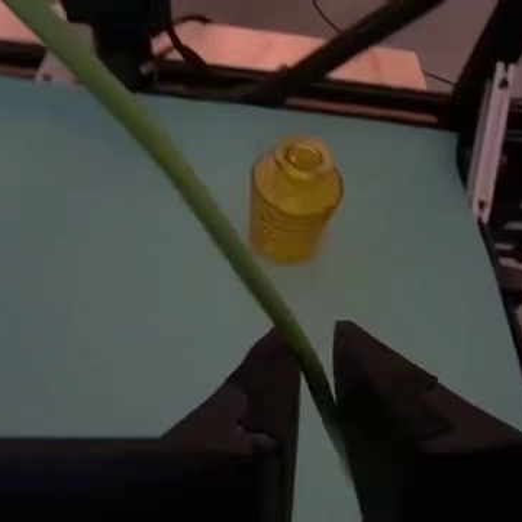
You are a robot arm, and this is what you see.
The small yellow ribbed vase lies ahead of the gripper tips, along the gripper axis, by 9.7 inches.
